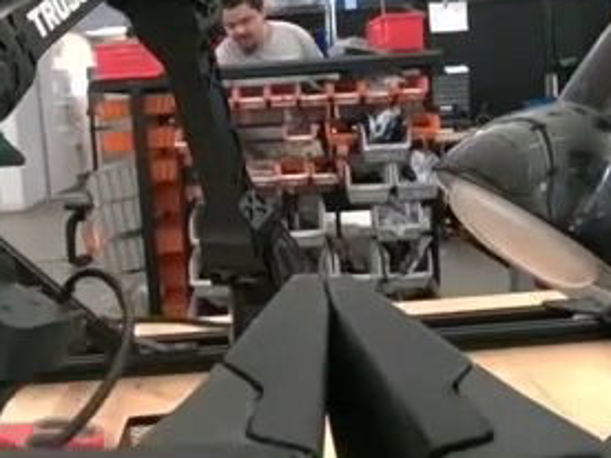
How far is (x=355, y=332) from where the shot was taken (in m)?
0.084

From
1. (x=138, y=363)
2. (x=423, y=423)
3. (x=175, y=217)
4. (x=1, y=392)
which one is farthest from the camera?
(x=175, y=217)

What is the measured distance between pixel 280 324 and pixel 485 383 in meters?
0.025

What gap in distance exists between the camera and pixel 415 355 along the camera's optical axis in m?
0.077

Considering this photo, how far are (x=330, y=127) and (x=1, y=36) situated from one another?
189.8 centimetres

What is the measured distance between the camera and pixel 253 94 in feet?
7.580

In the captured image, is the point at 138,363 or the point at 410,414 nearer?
the point at 410,414

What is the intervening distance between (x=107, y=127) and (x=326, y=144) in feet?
2.830

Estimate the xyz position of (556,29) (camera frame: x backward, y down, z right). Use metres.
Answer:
(-4.462, -1.231, 1.535)

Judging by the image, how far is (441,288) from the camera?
2735mm

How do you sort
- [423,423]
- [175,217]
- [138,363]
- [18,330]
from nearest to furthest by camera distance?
[423,423], [18,330], [138,363], [175,217]

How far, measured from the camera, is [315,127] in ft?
7.509

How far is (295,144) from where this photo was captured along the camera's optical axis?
7.510 ft

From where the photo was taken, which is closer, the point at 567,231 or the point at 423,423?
the point at 423,423

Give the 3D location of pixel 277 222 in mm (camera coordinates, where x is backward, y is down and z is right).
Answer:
(-728, -8, -30)

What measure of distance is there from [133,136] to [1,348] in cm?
222.8

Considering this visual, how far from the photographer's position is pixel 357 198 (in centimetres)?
226.3

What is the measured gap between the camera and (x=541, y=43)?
4.464m

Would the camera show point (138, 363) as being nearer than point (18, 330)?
No

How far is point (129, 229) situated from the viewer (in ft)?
8.700

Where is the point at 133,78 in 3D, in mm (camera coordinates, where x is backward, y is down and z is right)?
(-2488, -537, -615)

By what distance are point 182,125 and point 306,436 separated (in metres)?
0.612

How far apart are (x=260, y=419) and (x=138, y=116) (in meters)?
2.527
